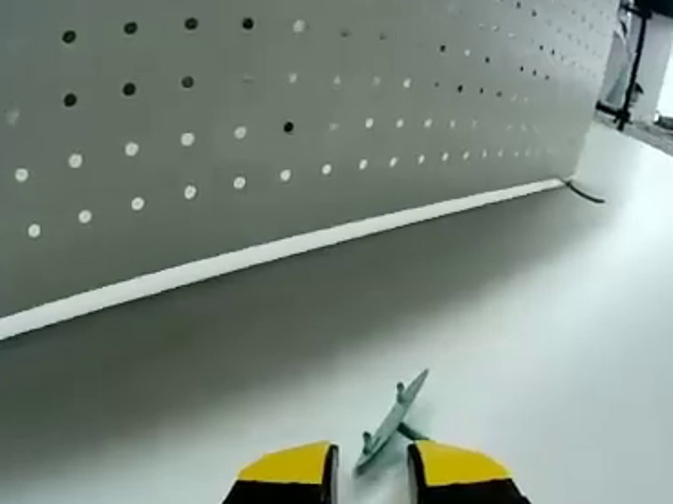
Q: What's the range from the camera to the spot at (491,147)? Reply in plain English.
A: Estimated at 29.3 cm.
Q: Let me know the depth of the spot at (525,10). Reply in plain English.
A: Around 23.2 cm.
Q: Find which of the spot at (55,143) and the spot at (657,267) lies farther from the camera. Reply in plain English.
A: I'd go with the spot at (657,267).
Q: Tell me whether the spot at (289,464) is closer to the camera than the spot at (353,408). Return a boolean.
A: True
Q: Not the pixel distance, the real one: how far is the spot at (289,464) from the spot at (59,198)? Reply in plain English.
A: ~14.0 cm
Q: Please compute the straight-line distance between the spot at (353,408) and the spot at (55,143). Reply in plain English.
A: ~16.1 cm
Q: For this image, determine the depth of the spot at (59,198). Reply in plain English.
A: 13.4 cm.
